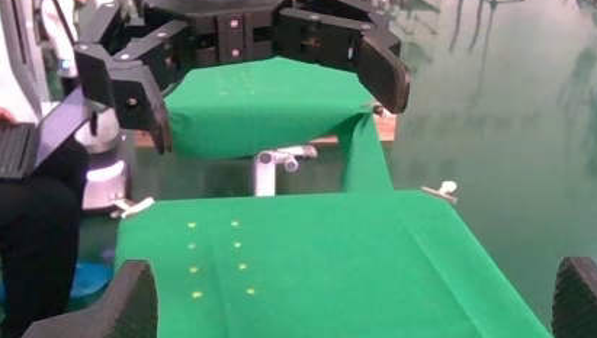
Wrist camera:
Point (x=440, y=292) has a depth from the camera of 82.6 cm.
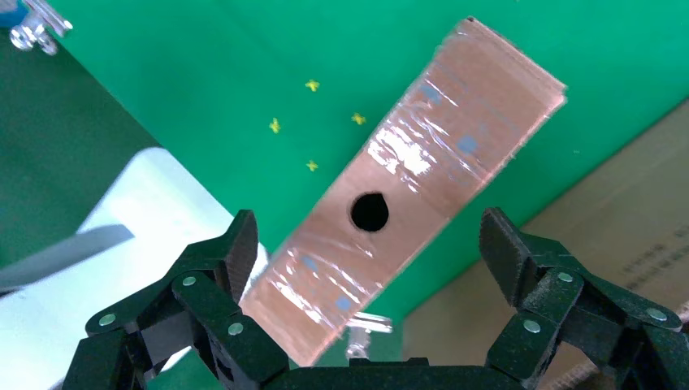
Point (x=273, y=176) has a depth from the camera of 40.8 cm.
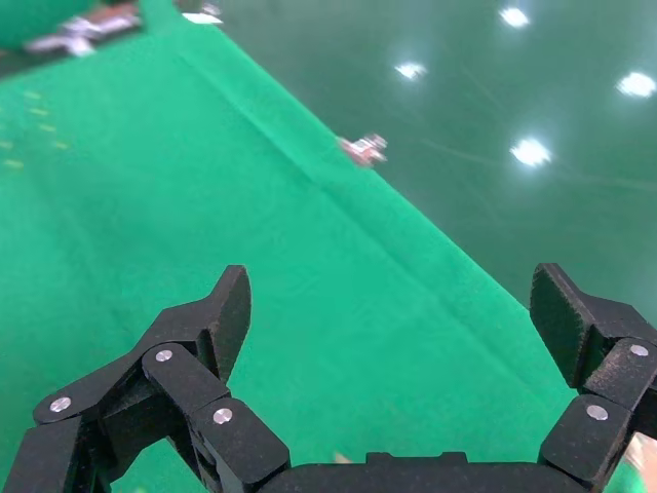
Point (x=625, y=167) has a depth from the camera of 57.5 cm.
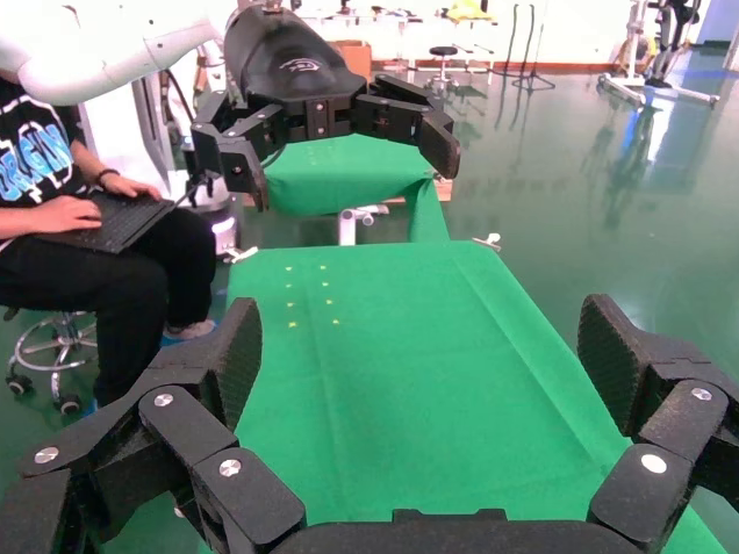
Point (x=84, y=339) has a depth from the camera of 145.9 cm.
